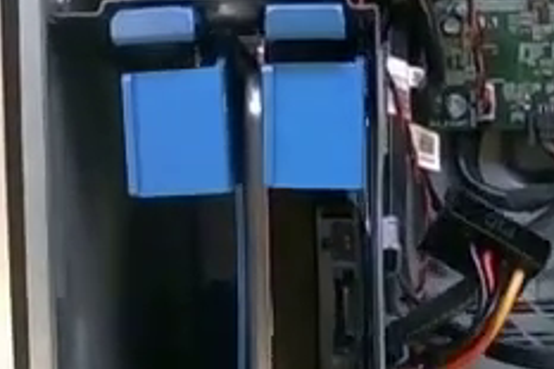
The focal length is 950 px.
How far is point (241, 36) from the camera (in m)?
0.21
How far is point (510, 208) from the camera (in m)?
0.33
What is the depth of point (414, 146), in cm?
29.2
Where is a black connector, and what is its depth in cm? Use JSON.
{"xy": [471, 224], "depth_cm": 19.3}
